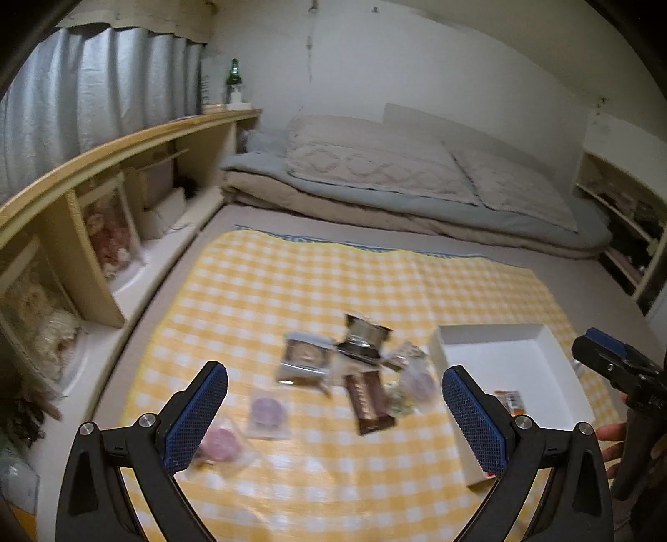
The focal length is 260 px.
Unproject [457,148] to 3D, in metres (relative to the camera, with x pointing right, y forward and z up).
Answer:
(0.604, 1.059, 0.705)

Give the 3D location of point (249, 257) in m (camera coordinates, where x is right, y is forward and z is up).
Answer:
(-0.183, 0.568, 0.079)

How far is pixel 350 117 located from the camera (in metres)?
1.012

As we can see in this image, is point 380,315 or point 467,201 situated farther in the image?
point 467,201

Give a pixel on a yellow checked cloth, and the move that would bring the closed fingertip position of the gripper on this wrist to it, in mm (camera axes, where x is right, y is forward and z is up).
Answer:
(258, 292), offset (-143, 370, 37)

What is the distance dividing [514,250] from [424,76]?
2.928ft

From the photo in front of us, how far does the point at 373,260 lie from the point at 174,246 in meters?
0.489

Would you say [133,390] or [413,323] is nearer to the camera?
[133,390]

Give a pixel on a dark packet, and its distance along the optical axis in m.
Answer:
(365, 338), 0.442 m

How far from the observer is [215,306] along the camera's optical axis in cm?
44.5

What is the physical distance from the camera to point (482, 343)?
0.479 metres

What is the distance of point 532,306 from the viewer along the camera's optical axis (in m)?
0.590

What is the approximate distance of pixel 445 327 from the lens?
460mm

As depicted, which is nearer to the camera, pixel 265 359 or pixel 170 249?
pixel 265 359

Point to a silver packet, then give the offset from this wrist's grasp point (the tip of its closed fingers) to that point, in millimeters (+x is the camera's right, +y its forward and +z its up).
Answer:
(304,357), offset (-44, 274, -63)

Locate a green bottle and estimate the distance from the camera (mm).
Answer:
(235,79), 831 mm

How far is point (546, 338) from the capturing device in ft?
1.469

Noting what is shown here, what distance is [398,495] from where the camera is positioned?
10.26 inches

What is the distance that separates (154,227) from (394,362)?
656mm

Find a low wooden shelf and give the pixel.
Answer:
[104,167]

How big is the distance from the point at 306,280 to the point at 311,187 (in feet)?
1.285

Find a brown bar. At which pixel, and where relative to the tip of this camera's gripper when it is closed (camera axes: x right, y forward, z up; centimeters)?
(369, 402), offset (5.4, 23.6, -12.5)

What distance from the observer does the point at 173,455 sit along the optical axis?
0.059 m
